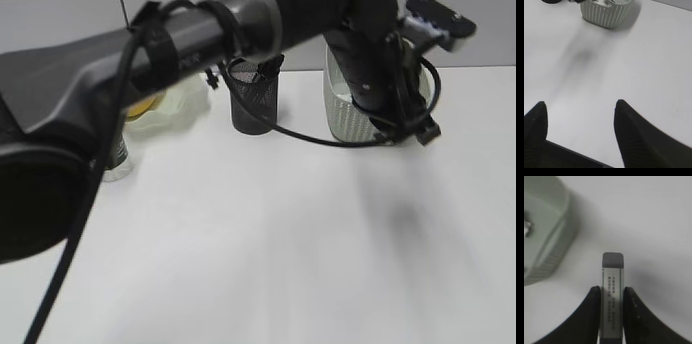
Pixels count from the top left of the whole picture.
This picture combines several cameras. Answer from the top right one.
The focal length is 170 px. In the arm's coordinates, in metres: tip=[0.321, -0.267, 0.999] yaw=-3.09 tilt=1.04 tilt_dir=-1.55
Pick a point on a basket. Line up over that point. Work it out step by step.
Basket: pixel (603, 15)
Where the gripper would land: (573, 165)
Gap right in the image ≈ 0.078 m
Gap up in the image ≈ 0.362 m
Image right, in the arm's axes = (cos(yaw), sin(yaw)) = (cos(-3.09), sin(-3.09)) = (-0.999, -0.052)
Image up, in the arm's axes = (-sin(yaw), cos(yaw)) = (0.052, -0.999)
Move = gap right * image right + gap up * image up = 0.078 * (-0.999, -0.052) + 0.362 * (0.052, -0.999) = (-0.059, -0.366) m
New position = tip + move = (0.321, -0.267) + (-0.059, -0.366) = (0.262, -0.633) m
Distance to move = sqrt((-0.059)^2 + (-0.366)^2) = 0.371 m
Already lined up (within 0.02 m)? 0.371 >= 0.02, so no
